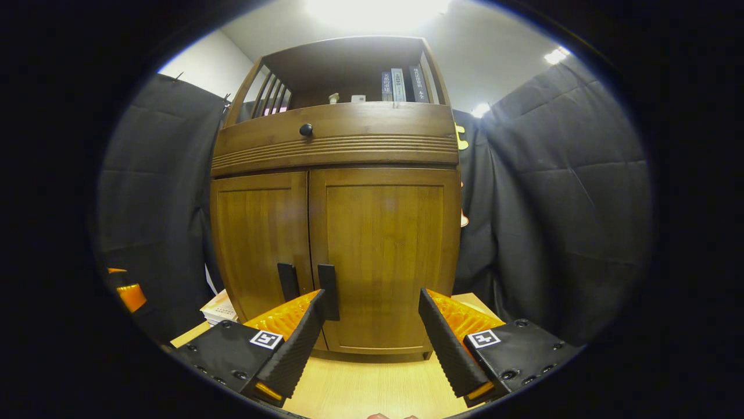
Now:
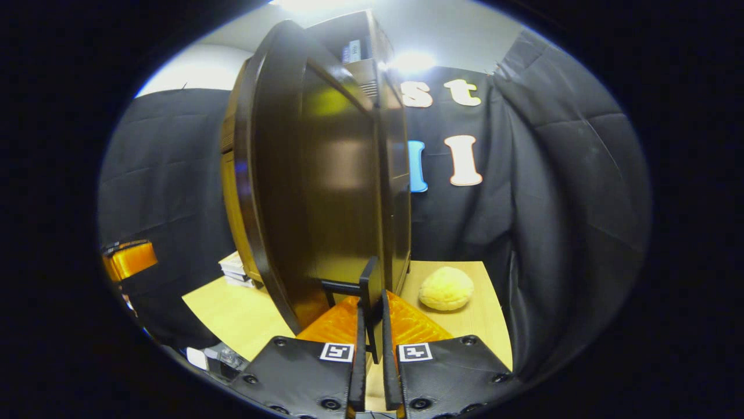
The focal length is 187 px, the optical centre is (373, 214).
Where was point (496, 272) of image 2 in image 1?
[483, 299]
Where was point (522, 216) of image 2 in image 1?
[503, 251]
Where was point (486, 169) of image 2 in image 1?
[469, 211]
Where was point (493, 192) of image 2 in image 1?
[475, 231]
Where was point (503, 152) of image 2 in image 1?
[484, 194]
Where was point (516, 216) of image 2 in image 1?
[498, 251]
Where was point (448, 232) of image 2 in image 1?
hidden
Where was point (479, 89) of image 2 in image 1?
[466, 131]
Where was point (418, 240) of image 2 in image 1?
hidden
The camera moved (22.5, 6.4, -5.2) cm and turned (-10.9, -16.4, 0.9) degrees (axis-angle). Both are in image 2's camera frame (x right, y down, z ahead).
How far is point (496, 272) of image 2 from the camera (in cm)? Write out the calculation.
Match in image 1: (483, 299)
Lens distortion: too large to triangulate
Estimated depth ~ 83.8 cm
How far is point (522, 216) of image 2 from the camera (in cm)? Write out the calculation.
Match in image 1: (503, 251)
Lens distortion: too large to triangulate
Estimated depth ~ 66.5 cm
